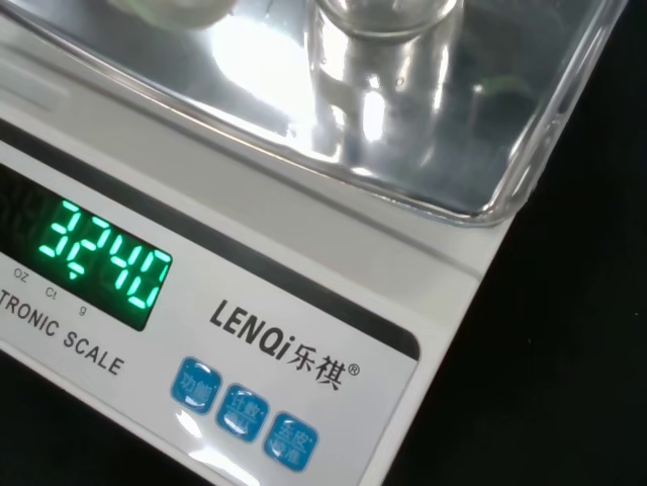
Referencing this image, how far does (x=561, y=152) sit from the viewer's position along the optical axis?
24.8cm

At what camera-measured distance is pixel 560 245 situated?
0.233m

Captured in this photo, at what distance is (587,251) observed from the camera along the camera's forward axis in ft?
0.761

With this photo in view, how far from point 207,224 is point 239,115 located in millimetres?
33

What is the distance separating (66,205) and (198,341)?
6.0 centimetres

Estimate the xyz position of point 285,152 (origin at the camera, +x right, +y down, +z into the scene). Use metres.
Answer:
(-0.011, -0.025, 0.169)

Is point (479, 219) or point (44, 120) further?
point (44, 120)

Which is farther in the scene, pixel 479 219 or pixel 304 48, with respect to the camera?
pixel 304 48

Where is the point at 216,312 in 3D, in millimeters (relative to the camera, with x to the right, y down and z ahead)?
(-32, 20, 179)

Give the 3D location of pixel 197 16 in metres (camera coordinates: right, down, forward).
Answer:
(-0.039, -0.069, 0.189)

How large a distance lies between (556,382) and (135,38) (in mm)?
177

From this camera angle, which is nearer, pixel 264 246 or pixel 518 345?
pixel 264 246

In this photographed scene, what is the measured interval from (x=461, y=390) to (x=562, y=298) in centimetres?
5.1

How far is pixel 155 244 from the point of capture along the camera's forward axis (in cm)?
18.5

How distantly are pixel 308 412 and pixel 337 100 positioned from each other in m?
0.088

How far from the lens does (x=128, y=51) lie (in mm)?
184

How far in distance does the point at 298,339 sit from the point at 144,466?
0.256ft

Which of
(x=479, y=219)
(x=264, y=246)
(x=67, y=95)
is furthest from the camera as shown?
(x=67, y=95)

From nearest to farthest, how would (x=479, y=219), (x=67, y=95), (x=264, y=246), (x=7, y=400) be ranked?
1. (x=479, y=219)
2. (x=264, y=246)
3. (x=67, y=95)
4. (x=7, y=400)

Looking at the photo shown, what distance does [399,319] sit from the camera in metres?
0.166

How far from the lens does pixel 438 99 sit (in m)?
0.174

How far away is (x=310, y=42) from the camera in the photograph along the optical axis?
18.4 cm

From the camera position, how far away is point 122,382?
0.187 metres
